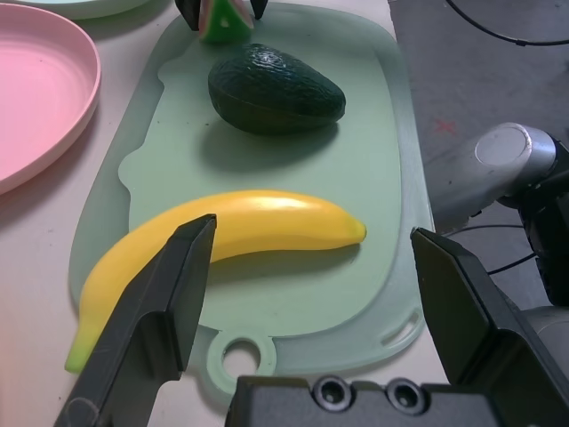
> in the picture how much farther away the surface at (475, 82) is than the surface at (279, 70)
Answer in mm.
Around 1034 mm, I think.
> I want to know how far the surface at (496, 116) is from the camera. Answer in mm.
That's 1161 mm.
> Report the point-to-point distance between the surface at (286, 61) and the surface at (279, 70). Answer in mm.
9 mm
